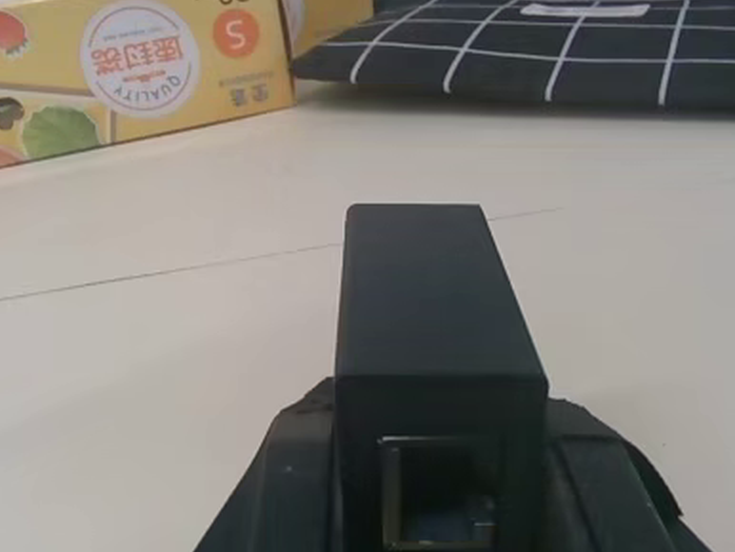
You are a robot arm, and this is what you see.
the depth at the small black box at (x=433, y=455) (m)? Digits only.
0.071

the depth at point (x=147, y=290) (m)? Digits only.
0.202

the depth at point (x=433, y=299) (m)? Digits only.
0.087

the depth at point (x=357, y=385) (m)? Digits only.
0.070

